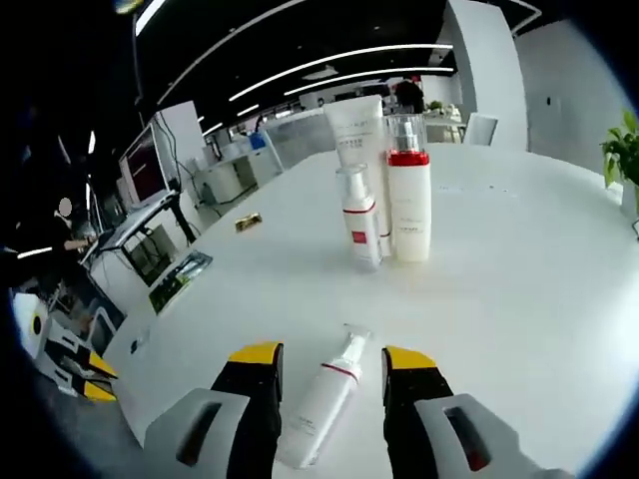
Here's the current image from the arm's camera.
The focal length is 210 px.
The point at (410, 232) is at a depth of 203 mm.
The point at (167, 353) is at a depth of 188 mm.
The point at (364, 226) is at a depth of 198 mm.
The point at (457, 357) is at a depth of 134 mm.
